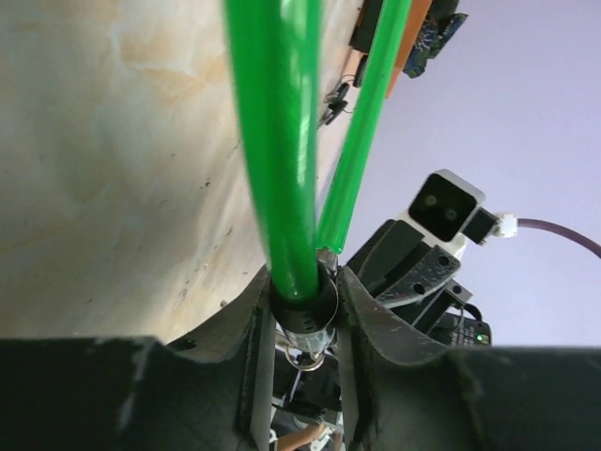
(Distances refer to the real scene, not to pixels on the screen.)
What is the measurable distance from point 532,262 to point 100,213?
85.0cm

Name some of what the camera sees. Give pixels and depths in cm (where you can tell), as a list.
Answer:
- barrel [302, 299]: 11.1 cm
- green cable [277, 141]

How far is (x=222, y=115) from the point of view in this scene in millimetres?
116

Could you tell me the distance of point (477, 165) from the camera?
0.730 meters

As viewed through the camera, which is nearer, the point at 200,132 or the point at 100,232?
the point at 100,232

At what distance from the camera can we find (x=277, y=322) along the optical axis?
12.4cm

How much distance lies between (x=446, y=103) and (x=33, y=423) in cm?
79.0

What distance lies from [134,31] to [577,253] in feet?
2.927

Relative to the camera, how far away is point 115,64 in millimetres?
63

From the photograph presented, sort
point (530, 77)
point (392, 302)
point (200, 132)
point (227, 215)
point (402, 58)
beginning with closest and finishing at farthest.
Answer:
point (200, 132)
point (227, 215)
point (392, 302)
point (402, 58)
point (530, 77)

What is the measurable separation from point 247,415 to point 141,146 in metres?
0.062

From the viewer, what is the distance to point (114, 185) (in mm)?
77

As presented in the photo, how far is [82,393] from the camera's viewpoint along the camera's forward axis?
0.107 feet

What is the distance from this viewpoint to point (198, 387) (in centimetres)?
4.8

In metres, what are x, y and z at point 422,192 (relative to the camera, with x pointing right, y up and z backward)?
(0.087, 0.025, -0.274)

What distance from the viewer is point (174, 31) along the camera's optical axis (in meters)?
0.075

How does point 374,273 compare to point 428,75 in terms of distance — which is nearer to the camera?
point 374,273

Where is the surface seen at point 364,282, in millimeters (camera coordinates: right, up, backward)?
(33, -31, -205)
